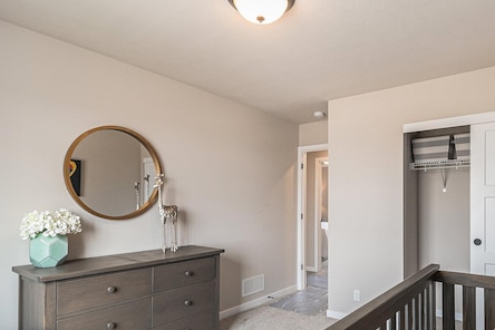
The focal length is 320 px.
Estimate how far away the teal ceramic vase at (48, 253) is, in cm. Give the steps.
Edges: (28, 250), (68, 250)
True span ≈ 25.4 cm
Apparent span = 68 - 28 = 40 px
Distance = focal length · true span / apparent span = 320 · 25.4 / 40 = 203.2 cm
